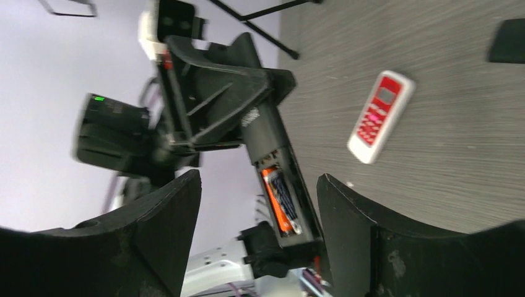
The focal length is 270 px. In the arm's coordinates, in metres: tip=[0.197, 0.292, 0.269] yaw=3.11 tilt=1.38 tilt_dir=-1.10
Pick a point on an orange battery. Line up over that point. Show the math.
Orange battery: pixel (285, 225)
Going straight down, the gripper lands at: (520, 185)
Offset right in the picture ≈ -0.020 m
Offset up in the picture ≈ -0.028 m
Picture right, in the arm's axes = (cos(yaw), sin(yaw)) = (cos(3.11), sin(3.11)) = (-1.000, 0.032)
Picture up, in the arm's axes = (-sin(yaw), cos(yaw)) = (-0.032, -1.000)
Move = offset right × picture right + offset up × picture up = -0.020 × (-1.000, 0.032) + (-0.028) × (-0.032, -1.000) = (0.021, 0.027) m
Target = tip + move = (0.197, 0.292) + (0.021, 0.027) = (0.218, 0.319) m
Distance to move = √(0.021² + 0.027²) = 0.034 m
Lined up to begin with (within 0.02 m)? 0.034 ≥ 0.02, so no
